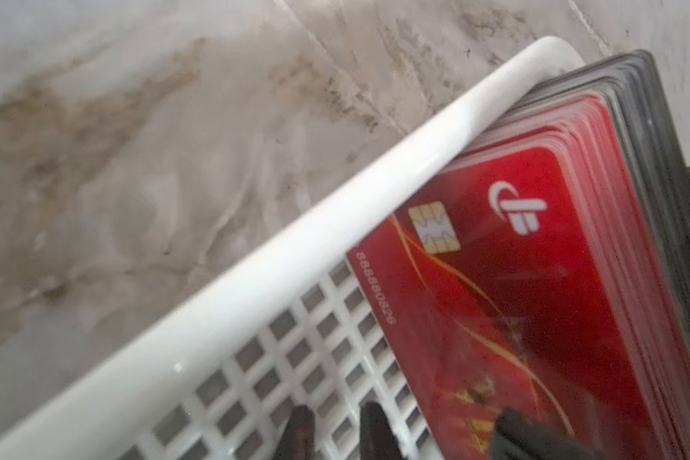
Is the gap between the fingertips and the white basket located at <196, 310> smaller than 12 centimetres? True or false?
=> true
